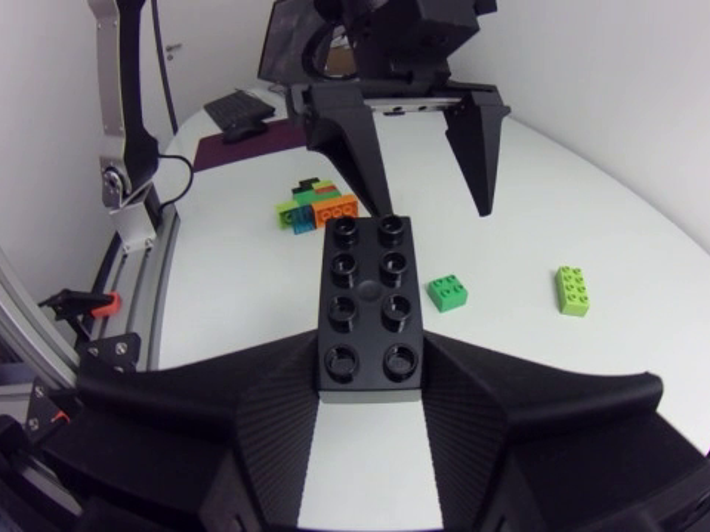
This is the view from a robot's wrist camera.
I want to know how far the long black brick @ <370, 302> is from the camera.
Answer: 10.4 cm
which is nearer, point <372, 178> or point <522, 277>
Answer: Point <372, 178>
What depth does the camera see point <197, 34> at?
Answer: 191.3 cm
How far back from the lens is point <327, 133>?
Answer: 19.9 cm
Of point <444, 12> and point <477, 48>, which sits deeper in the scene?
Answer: Point <477, 48>
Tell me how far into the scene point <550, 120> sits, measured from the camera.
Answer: 71.8 cm
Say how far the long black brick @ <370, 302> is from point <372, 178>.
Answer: 10.2 cm
